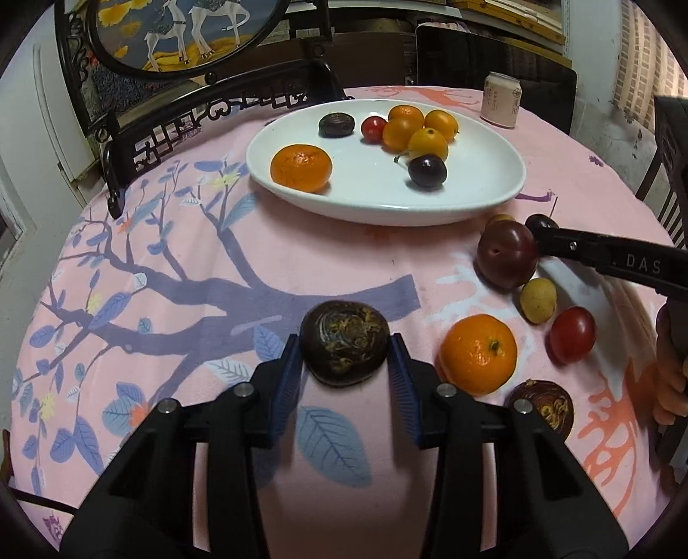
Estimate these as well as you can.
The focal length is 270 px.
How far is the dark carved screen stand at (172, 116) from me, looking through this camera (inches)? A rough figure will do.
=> The dark carved screen stand at (172, 116) sits about 11 in away.
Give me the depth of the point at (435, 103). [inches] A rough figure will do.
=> It's 15 in away.
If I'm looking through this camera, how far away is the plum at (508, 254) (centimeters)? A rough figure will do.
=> About 12 cm.
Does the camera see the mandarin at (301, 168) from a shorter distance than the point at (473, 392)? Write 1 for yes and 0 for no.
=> 0
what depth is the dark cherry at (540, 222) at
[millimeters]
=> Looks like 150 mm.
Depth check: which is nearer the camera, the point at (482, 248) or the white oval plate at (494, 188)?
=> Should be the point at (482, 248).
